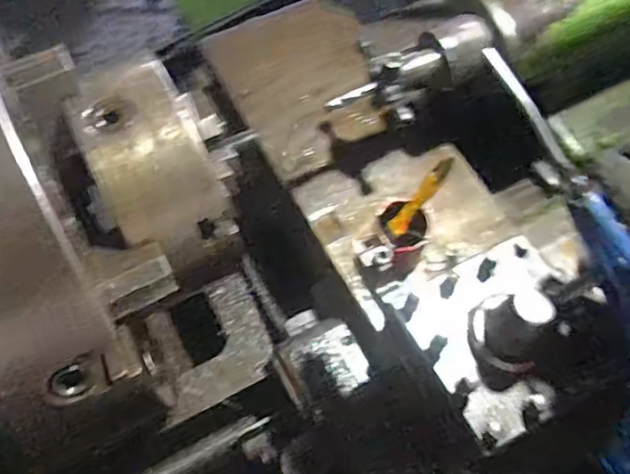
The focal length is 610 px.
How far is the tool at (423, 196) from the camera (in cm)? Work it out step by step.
Edge pixels: (452, 158), (391, 234)
True size across the view ≈ 10.4 cm
Size in pixels = sqrt((452 - 391)^2 + (234 - 158)^2) = 97 px
Depth = focal length * true size / size in pixels = 610 * 10.4 / 97 = 65.4 cm
